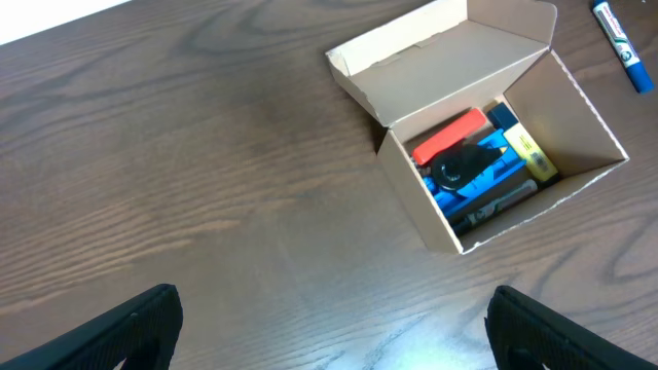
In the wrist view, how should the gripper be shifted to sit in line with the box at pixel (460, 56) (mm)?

Right by 145 mm and up by 38 mm.

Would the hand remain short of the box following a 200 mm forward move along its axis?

Yes.

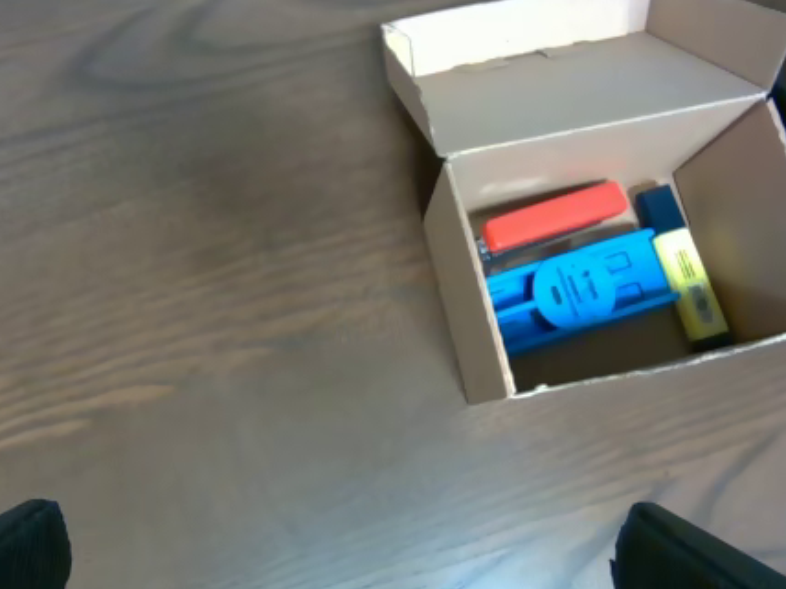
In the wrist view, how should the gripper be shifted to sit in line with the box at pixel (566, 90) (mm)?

Right by 145 mm and up by 39 mm.

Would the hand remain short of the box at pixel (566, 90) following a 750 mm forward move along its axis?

No.

